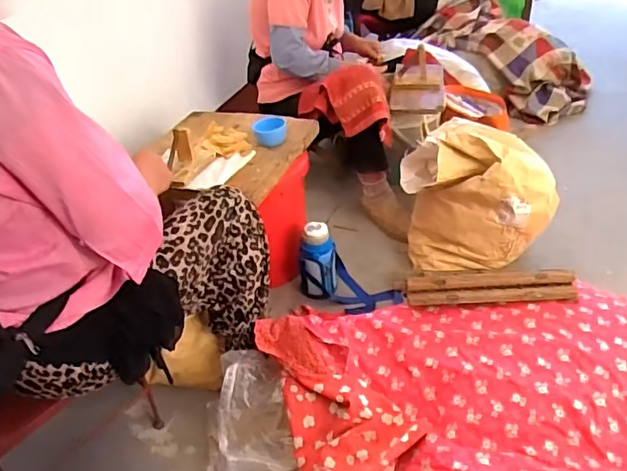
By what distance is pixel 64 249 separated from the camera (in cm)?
71.8

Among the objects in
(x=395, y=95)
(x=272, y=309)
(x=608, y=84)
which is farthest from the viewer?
(x=608, y=84)

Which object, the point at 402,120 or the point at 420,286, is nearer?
the point at 420,286

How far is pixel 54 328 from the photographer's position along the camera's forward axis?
748 mm

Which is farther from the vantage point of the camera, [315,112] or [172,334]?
[315,112]

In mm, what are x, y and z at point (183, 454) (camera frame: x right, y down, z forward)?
(-273, 458, 1094)

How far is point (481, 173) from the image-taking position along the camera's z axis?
128.5cm

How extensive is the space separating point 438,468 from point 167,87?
69.38 inches

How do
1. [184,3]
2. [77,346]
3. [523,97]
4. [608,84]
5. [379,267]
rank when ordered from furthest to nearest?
[608,84] > [523,97] > [184,3] > [379,267] > [77,346]

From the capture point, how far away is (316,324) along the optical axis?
41.14 inches

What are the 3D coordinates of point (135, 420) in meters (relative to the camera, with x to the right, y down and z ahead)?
(-0.375, 0.390, 1.106)

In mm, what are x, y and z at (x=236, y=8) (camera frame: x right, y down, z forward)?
(-303, -889, 2091)

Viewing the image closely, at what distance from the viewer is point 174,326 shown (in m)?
0.888

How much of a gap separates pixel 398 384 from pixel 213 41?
164.9 centimetres

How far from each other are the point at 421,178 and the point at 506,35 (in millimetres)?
1182

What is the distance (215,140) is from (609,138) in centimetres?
141.6

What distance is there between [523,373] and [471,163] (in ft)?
1.900

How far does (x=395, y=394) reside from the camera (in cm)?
94.0

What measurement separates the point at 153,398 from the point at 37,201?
0.607 metres

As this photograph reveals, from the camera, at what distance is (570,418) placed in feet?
2.681

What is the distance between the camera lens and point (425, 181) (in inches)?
55.77

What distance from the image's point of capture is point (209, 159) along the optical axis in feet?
3.996

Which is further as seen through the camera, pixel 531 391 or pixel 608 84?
pixel 608 84
